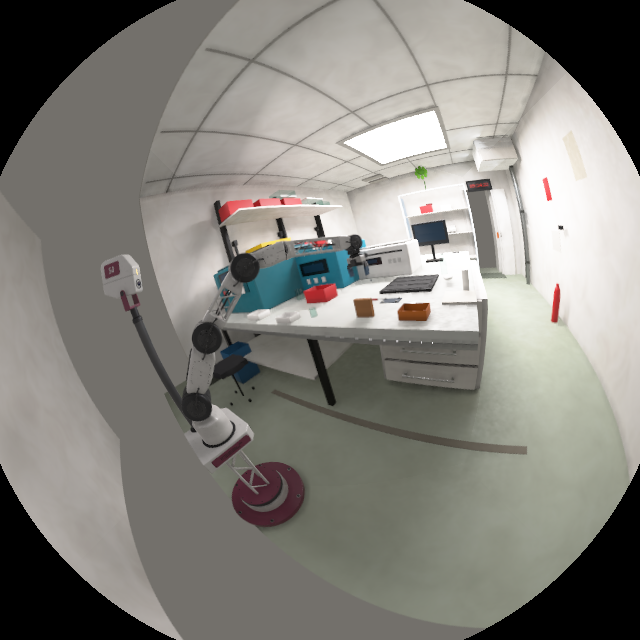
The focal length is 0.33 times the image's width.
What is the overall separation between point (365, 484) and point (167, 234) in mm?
3669

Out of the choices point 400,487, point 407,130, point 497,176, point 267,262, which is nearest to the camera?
point 267,262

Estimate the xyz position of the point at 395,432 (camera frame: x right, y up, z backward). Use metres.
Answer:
(0.587, -0.875, -1.414)

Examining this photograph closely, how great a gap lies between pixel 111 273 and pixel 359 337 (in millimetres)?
1413

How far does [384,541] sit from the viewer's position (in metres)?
0.652

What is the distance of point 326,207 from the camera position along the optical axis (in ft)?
13.135

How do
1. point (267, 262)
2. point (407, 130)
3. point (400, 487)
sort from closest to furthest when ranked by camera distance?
point (267, 262), point (400, 487), point (407, 130)

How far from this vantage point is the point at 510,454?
787mm

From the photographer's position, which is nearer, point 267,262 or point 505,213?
point 267,262

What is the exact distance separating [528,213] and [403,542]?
17.401 feet

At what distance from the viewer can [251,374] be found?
2.839 meters

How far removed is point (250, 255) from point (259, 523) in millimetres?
1566

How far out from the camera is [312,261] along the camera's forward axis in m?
2.450

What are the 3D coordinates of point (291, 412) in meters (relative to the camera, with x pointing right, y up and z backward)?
(-0.288, -0.933, -1.982)

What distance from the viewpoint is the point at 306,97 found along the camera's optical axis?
1285mm

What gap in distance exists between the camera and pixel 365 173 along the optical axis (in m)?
4.277

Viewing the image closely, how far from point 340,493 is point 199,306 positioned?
2970mm

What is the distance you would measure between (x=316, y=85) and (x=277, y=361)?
118.86 inches

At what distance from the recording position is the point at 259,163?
102.85 inches

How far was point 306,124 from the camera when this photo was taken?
6.011 feet

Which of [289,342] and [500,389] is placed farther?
[289,342]

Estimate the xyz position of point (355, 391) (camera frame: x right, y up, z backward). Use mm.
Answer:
(362, -728, -2050)

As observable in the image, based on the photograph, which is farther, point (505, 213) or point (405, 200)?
point (405, 200)
